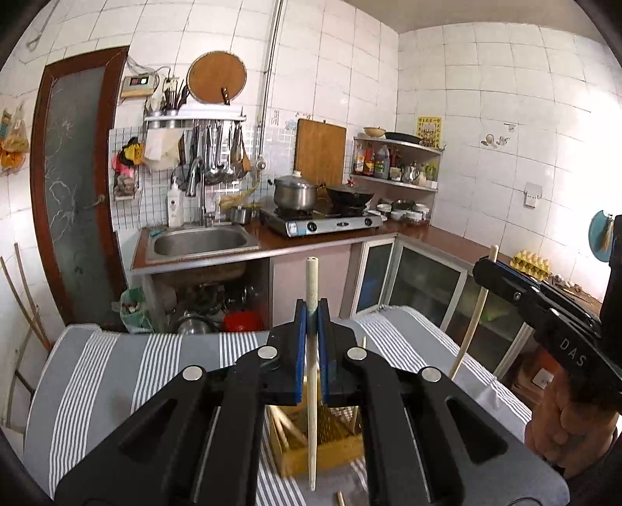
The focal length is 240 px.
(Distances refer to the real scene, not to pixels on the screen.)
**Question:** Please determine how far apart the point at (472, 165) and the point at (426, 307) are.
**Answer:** Straight line: 3.8 feet.

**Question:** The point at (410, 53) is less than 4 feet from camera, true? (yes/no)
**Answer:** No.

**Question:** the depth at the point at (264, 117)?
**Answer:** 4.4 feet.

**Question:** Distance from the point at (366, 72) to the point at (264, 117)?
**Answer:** About 3.6 feet, straight-line.

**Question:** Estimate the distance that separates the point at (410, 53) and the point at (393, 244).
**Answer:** About 6.4 feet.

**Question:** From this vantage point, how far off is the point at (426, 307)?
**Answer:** The camera is 4.8 feet from the point at (426, 307).

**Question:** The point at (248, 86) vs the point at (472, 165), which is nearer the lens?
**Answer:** It's the point at (248, 86).

